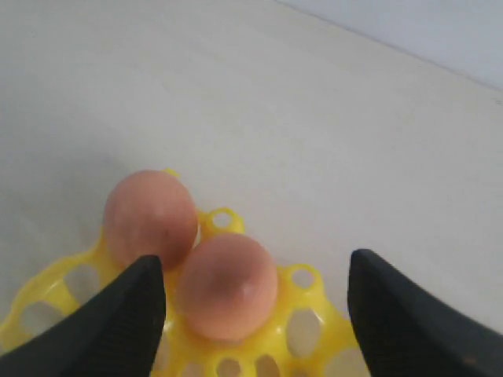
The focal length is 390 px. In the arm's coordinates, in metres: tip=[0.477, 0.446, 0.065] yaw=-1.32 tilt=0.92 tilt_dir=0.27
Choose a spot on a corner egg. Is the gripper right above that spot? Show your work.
Corner egg: at (149, 219)
Going straight down, the gripper lands at: (254, 312)
Gap right in the picture ≈ -0.044 m
Gap up in the picture ≈ 0.036 m
Picture right, in the arm's axes = (cos(yaw), sin(yaw)) = (cos(-1.32), sin(-1.32)) = (0.248, -0.969)
Picture up, in the arm's axes = (-sin(yaw), cos(yaw)) = (0.969, 0.248)
Move = gap right · picture right + gap up · picture up = -0.044 · (0.248, -0.969) + 0.036 · (0.969, 0.248) = (0.024, 0.052) m
New position = tip + move = (0.477, 0.446) + (0.024, 0.052) = (0.501, 0.498) m
Distance to move = √(0.024² + 0.052²) = 0.057 m
Lined up (within 0.02 m)? 0.057 ≥ 0.02, so no
